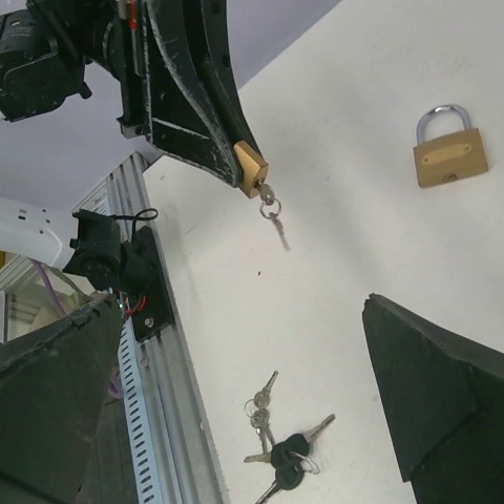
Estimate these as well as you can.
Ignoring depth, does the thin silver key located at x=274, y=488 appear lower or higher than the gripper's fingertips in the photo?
lower
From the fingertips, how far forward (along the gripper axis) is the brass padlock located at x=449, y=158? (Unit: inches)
10.5 inches
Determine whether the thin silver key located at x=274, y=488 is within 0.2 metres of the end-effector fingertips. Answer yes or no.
no
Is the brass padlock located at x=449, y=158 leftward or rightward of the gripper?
right
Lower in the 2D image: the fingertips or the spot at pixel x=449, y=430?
the spot at pixel x=449, y=430
